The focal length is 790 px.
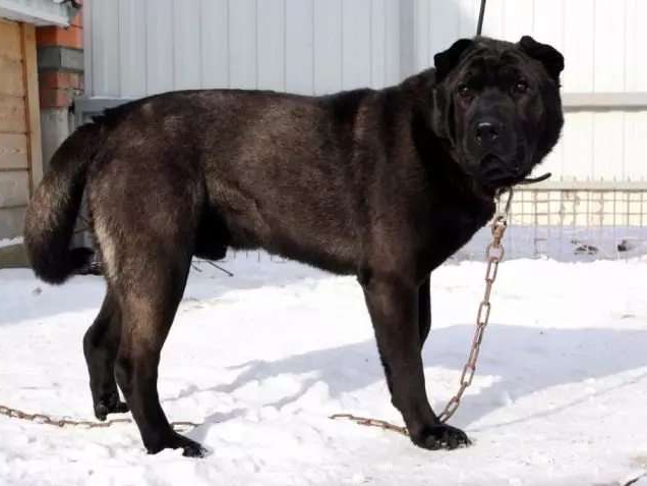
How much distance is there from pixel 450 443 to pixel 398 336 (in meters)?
0.39

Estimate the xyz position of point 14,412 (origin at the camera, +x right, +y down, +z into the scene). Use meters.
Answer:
(-1.15, 0.63, 2.92)

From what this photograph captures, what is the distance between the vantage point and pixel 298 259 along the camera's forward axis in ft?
9.72

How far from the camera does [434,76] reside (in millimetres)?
2821

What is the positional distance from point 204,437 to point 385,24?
4899mm

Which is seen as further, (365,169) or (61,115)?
(61,115)

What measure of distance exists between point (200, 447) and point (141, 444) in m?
0.24

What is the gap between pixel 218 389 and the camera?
10.9ft

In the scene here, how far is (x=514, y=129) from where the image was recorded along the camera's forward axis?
249 centimetres

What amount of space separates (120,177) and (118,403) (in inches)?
35.8

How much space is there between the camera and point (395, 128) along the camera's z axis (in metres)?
2.81

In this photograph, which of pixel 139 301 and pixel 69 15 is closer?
pixel 139 301

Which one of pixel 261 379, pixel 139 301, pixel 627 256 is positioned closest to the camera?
pixel 139 301

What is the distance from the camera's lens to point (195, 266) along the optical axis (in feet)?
21.1

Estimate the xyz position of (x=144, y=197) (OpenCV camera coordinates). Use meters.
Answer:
(-0.61, -0.16, 2.66)

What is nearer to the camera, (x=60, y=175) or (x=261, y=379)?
(x=60, y=175)

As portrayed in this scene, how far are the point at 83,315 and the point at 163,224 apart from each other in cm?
245

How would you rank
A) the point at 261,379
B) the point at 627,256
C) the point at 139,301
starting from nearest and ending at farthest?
1. the point at 139,301
2. the point at 261,379
3. the point at 627,256

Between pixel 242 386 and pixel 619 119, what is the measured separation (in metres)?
4.62

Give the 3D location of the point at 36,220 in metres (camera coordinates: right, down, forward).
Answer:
(-1.02, -0.08, 2.78)

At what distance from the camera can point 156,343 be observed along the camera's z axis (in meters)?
2.66

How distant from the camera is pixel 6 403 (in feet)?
10.3

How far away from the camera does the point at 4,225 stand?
6052mm
